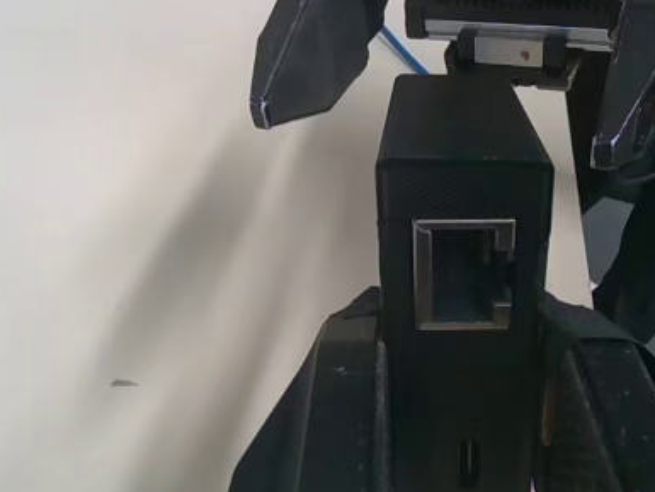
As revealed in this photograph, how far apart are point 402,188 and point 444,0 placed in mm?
106

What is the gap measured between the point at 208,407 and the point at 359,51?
4.45 inches

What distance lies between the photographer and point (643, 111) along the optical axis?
0.346ft

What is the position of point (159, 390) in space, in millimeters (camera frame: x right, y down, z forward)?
(-50, 43, 205)

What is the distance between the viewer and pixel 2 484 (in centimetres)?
17.0

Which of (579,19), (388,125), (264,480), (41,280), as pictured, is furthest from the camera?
(41,280)

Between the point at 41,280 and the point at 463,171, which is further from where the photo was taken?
the point at 41,280

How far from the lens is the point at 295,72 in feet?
0.46

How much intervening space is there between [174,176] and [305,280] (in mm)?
70

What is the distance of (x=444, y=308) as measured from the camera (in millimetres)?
83

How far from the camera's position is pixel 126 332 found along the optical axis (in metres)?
0.22

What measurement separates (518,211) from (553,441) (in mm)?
27

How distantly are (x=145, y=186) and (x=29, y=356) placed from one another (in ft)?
0.30

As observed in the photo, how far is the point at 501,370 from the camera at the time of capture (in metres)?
0.08

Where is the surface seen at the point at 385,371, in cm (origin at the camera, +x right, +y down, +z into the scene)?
(0.7, 1.4, 7.5)

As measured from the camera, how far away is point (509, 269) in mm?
79

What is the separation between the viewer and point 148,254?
0.24 meters

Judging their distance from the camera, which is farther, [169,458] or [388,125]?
[169,458]

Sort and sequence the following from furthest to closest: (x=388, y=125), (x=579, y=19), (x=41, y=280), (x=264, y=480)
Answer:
(x=41, y=280), (x=579, y=19), (x=388, y=125), (x=264, y=480)

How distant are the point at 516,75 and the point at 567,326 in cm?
11.0

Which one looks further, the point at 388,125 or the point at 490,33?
the point at 490,33

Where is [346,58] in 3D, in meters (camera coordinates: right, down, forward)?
(0.005, -0.045, 0.164)

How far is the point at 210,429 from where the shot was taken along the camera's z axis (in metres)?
0.20
